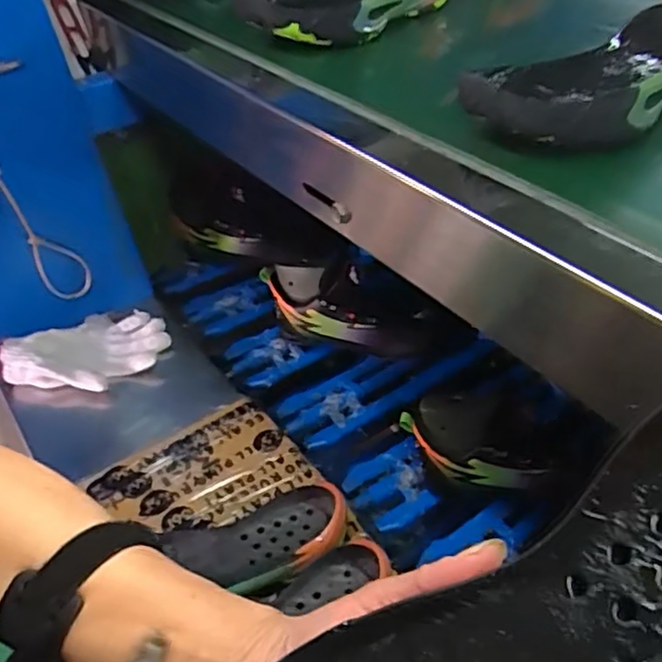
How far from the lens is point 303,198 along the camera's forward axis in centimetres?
53.1

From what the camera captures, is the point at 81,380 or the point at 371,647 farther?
the point at 81,380

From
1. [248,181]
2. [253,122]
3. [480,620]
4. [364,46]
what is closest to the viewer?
[480,620]

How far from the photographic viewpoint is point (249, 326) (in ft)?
3.188

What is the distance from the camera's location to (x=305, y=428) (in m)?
0.800

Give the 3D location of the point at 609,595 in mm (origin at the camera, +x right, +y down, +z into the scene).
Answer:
(86, 81, 190)

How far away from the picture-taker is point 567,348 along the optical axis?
1.143 feet

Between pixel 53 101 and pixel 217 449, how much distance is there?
0.458 meters

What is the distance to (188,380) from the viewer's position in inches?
34.03

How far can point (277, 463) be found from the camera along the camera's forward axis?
28.42 inches

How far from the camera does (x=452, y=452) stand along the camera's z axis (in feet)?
2.168

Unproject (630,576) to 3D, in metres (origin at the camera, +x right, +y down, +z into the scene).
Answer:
(0.092, 0.076, 0.190)

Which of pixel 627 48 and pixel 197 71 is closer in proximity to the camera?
pixel 627 48

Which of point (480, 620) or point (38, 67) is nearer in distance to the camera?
point (480, 620)

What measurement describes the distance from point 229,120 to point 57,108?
35.3cm

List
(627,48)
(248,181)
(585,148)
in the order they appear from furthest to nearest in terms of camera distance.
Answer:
(248,181) → (627,48) → (585,148)

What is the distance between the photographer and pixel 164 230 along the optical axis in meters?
1.041

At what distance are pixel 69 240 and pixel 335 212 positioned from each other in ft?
1.712

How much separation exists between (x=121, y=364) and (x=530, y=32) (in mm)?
655

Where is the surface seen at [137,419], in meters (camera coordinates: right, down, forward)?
(-0.234, 0.109, 0.821)

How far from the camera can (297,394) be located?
84.4 centimetres

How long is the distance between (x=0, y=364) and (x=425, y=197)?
0.676 metres

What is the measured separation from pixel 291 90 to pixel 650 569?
1.503 ft
